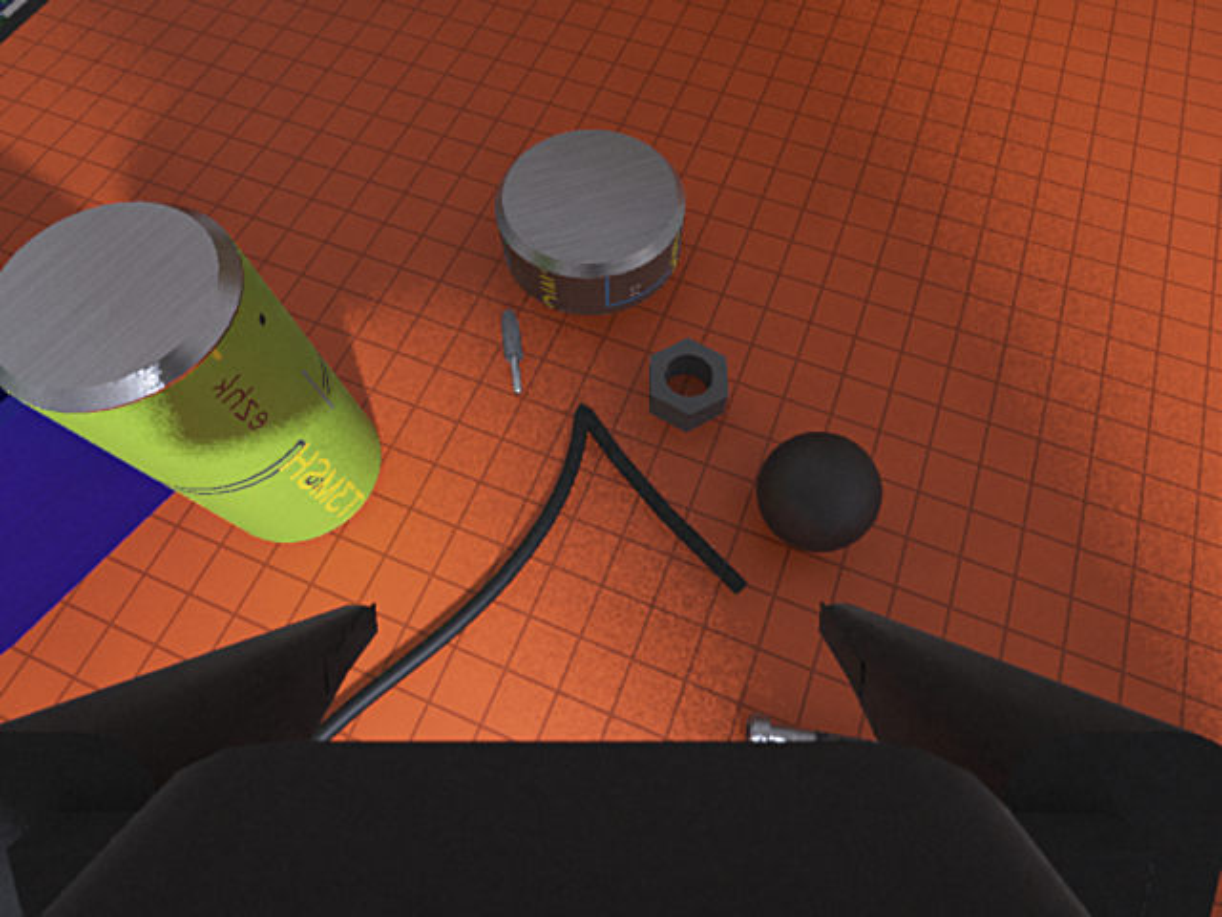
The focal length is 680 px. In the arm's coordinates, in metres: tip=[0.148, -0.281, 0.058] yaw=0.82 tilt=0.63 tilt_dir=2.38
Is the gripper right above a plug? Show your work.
Plug: pixel (512, 346)
Spot straight below the gripper: (607, 677)
Offset right in the image ≈ -0.041 m
Offset up in the image ≈ 0.138 m
Image right, in the arm's axes = (cos(yaw), sin(yaw)) = (cos(0.82), sin(0.82)) = (0.682, 0.731)
Image up, in the arm's axes = (-sin(yaw), cos(yaw)) = (-0.731, 0.682)
Move = offset right × image right + offset up × image up = -0.041 × (0.682, 0.731) + 0.138 × (-0.731, 0.682) = (-0.129, 0.064) m
New position = tip + move = (0.148, -0.281) + (-0.129, 0.064) = (0.019, -0.217) m
Length of the move = √((-0.129)² + 0.064²) = 0.144 m
Lined up (within 0.02 m)? 0.144 ≥ 0.02, so no
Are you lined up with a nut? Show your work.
Nut: pixel (695, 367)
Spot straight below the gripper: (607, 677)
Offset right in the image ≈ 0.040 m
Offset up in the image ≈ 0.127 m
Image right, in the arm's axes = (cos(yaw), sin(yaw)) = (cos(0.82), sin(0.82)) = (0.682, 0.731)
Image up, in the arm's axes = (-sin(yaw), cos(yaw)) = (-0.731, 0.682)
Move = offset right × image right + offset up × image up = 0.040 × (0.682, 0.731) + 0.127 × (-0.731, 0.682) = (-0.066, 0.116) m
New position = tip + move = (0.148, -0.281) + (-0.066, 0.116) = (0.082, -0.165) m
Length of the move = √((-0.066)² + 0.116²) = 0.133 m
Lined up (within 0.02 m)? 0.133 ≥ 0.02, so no
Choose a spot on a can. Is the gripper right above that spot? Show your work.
Can: pixel (184, 367)
Spot straight below the gripper: (607, 677)
Offset right in the image ≈ -0.102 m
Offset up in the image ≈ 0.062 m
Image right, in the arm's axes = (cos(yaw), sin(yaw)) = (cos(0.82), sin(0.82)) = (0.682, 0.731)
Image up, in the arm's axes = (-sin(yaw), cos(yaw)) = (-0.731, 0.682)
Move = offset right × image right + offset up × image up = -0.102 × (0.682, 0.731) + 0.062 × (-0.731, 0.682) = (-0.115, -0.032) m
New position = tip + move = (0.148, -0.281) + (-0.115, -0.032) = (0.033, -0.313) m
Length of the move = √((-0.115)² + (-0.032)²) = 0.119 m
Lined up (within 0.02 m)? 0.119 ≥ 0.02, so no
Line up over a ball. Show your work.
Ball: pixel (820, 491)
Spot straight below the gripper: (607, 677)
Offset right in the image ≈ 0.074 m
Offset up in the image ≈ 0.057 m
Image right, in the arm's axes = (cos(yaw), sin(yaw)) = (cos(0.82), sin(0.82)) = (0.682, 0.731)
Image up, in the arm's axes = (-sin(yaw), cos(yaw)) = (-0.731, 0.682)
Move = offset right × image right + offset up × image up = 0.074 × (0.682, 0.731) + 0.057 × (-0.731, 0.682) = (0.009, 0.093) m
New position = tip + move = (0.148, -0.281) + (0.009, 0.093) = (0.157, -0.188) m
Length of the move = √(0.009² + 0.093²) = 0.093 m
Lined up already (within 0.02 m)? 0.093 ≥ 0.02, so no
